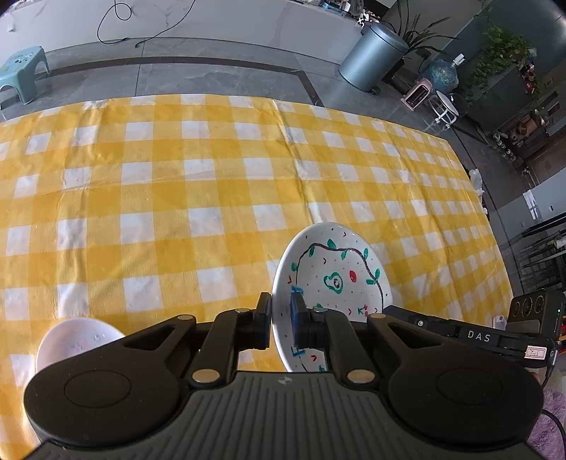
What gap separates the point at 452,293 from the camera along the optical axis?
346 mm

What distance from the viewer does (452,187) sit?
483mm

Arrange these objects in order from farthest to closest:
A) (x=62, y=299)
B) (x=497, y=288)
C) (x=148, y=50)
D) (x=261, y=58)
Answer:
(x=261, y=58), (x=148, y=50), (x=497, y=288), (x=62, y=299)

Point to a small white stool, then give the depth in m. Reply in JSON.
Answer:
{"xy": [444, 108], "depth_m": 1.686}

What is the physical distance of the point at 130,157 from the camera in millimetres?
226

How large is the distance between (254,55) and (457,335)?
1.380 metres

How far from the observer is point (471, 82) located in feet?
5.887

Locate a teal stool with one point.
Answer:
(23, 71)

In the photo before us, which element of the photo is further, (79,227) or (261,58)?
(261,58)

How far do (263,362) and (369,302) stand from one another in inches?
4.03

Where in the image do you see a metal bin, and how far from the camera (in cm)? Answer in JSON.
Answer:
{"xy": [371, 57], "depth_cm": 116.5}

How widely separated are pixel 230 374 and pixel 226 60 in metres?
1.286

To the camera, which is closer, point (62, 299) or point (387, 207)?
point (62, 299)

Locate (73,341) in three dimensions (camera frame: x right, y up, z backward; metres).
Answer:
(-0.163, -0.082, -0.144)

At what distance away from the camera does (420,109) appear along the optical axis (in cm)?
169.8

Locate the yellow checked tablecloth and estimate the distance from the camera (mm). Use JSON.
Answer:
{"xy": [177, 184], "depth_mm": 237}

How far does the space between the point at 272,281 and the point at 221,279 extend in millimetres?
47

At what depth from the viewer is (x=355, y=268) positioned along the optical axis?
20.6 cm

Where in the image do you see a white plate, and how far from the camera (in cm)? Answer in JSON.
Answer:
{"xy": [336, 269], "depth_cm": 19.7}

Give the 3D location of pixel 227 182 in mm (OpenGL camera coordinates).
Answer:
(-57, 55, -261)

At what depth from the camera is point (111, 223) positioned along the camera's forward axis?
0.646 ft

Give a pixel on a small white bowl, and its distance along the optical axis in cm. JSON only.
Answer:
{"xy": [76, 341], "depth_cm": 14.6}

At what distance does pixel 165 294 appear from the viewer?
0.197 meters
